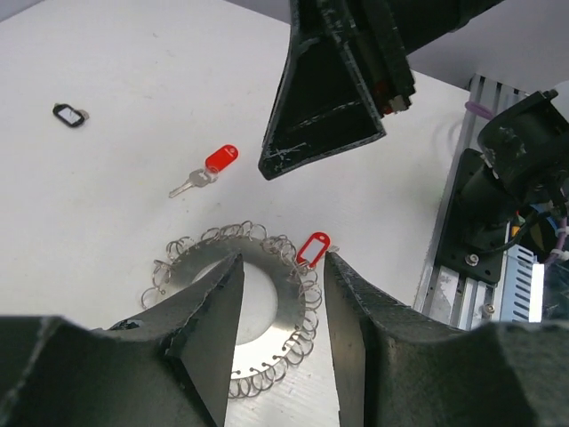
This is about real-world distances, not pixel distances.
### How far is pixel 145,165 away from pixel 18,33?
13.1 in

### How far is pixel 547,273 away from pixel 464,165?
6.4 in

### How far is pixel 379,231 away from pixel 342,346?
12.5 in

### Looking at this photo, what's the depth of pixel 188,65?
20.7 in

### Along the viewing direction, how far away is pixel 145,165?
16.3 in

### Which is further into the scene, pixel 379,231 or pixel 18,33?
Pixel 18,33

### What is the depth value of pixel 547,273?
15.9 in

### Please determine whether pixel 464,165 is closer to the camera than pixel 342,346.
No

